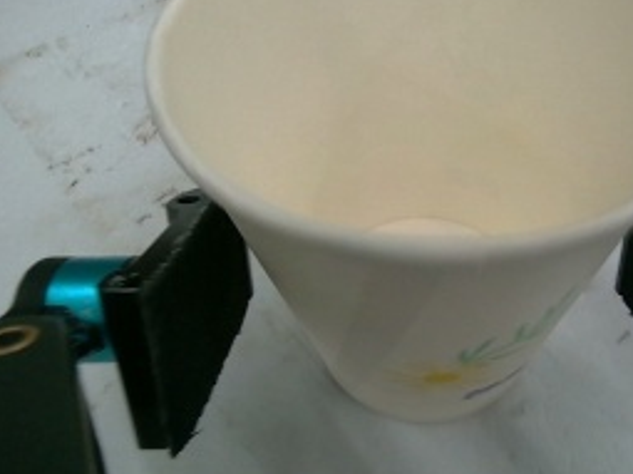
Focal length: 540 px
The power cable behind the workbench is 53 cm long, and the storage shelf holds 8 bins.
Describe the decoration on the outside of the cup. It has a printed floral design with a yellow bloom, green leafy sprigs and a purple stroke.
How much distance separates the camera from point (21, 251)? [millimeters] 158mm
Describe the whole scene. A pale paper cup stands on a whitish, scuffed surface, seen from above at an angle. Black gripper fingers are on either side of it, and the left one is attached to a part with a shiny teal section.
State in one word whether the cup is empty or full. Empty
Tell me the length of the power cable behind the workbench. 53 cm
